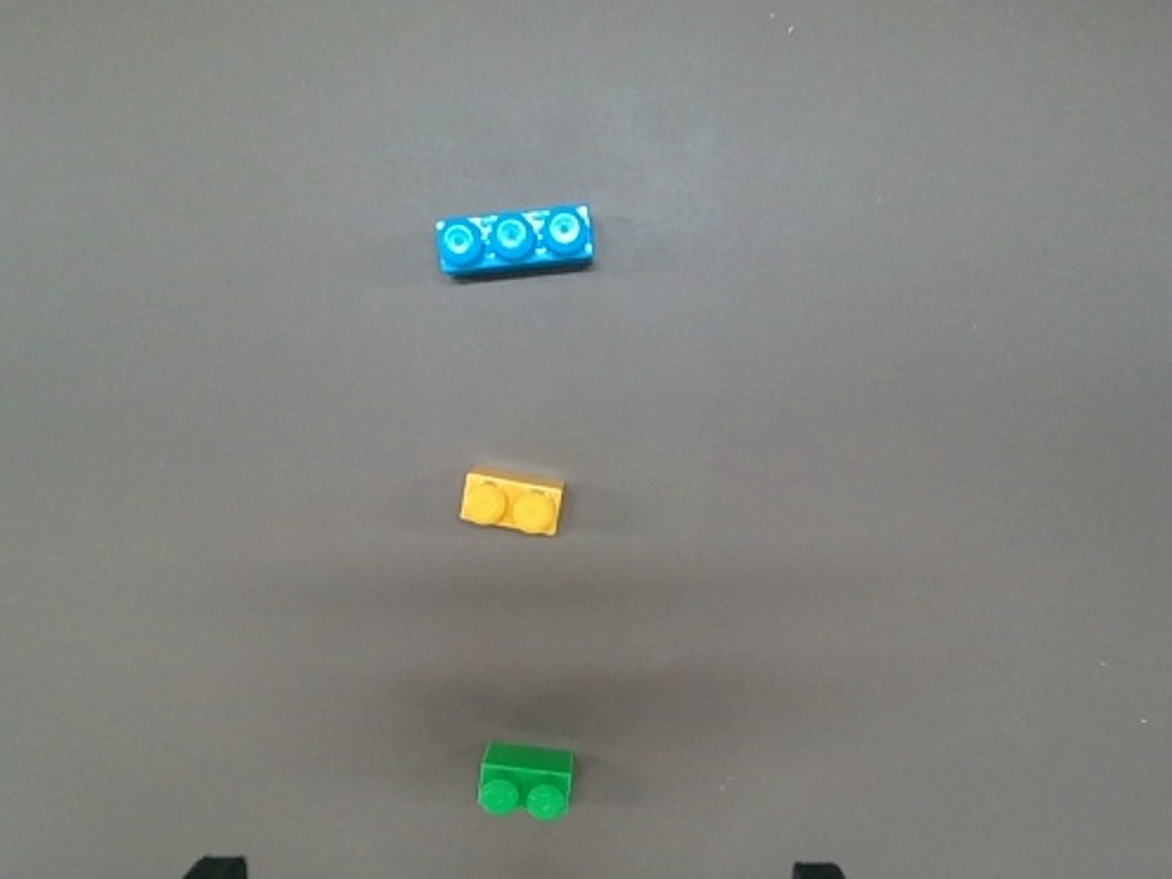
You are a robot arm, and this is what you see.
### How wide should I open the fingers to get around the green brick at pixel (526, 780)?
~0.044 m.

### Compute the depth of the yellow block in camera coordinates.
~0.595 m.

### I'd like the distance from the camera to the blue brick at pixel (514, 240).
~0.553 m.

